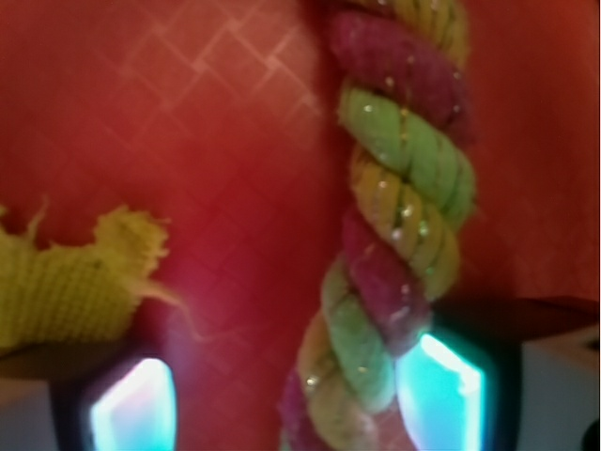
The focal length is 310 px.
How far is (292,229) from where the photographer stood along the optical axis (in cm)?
6.4

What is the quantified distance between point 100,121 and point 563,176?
0.335 feet

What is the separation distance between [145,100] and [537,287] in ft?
0.330

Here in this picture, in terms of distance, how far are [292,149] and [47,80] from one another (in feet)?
0.153

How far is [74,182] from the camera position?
0.185 feet

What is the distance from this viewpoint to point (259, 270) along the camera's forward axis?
0.065 m

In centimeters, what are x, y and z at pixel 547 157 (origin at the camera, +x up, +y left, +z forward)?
(1.7, -6.1, 6.7)

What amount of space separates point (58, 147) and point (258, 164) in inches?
1.47

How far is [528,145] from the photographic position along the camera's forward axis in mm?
66

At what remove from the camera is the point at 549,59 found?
62mm

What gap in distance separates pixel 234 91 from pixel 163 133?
15mm

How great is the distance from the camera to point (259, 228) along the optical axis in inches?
2.49

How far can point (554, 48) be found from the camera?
6.1 centimetres

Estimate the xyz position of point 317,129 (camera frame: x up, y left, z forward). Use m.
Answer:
(0.020, -0.006, 0.061)

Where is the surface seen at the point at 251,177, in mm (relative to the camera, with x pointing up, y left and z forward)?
(10, 7, 61)

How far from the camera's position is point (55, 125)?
0.053m

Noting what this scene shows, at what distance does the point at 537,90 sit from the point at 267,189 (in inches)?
2.51

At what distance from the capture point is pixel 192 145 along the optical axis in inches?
2.28
